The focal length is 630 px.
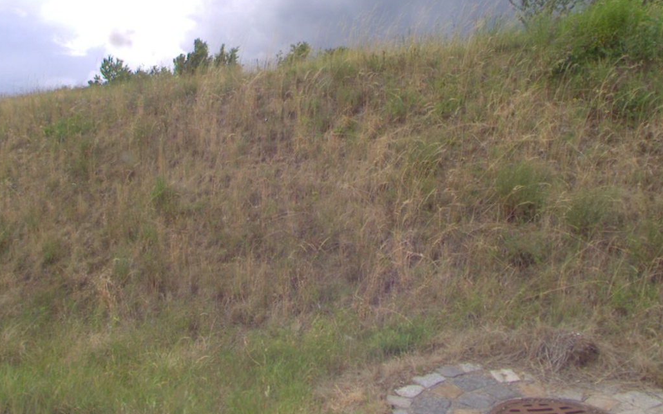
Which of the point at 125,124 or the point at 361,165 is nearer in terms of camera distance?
the point at 361,165

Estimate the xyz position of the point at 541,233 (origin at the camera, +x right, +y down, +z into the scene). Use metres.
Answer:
(1.94, 0.23, 6.12)

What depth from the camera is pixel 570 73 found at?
27.2ft

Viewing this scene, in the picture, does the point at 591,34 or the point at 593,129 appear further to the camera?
the point at 591,34

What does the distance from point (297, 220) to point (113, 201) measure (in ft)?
10.2

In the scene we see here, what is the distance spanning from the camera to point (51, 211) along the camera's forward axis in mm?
9446

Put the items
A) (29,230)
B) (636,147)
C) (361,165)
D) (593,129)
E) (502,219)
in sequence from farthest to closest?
(29,230) > (361,165) > (593,129) > (636,147) > (502,219)

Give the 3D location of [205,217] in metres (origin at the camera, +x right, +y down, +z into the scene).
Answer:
(-1.61, 0.13, 7.96)

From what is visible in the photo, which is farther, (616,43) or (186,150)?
(186,150)

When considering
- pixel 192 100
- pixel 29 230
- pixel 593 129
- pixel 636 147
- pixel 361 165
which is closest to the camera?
pixel 636 147

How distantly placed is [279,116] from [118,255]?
3.22m

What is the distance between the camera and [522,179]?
6.79m

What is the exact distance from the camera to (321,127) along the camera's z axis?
9072 millimetres

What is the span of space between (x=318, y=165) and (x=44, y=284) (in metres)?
3.86

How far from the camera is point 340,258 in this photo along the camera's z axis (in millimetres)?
6771

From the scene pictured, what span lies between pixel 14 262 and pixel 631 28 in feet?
28.4

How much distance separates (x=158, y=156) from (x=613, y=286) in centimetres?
660

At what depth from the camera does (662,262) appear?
559cm

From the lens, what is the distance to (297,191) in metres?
8.01

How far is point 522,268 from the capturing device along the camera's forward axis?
5925 mm

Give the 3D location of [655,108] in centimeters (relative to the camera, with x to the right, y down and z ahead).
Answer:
(361, -107, 739)

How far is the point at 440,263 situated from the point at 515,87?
3.25 m

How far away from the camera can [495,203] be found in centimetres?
693
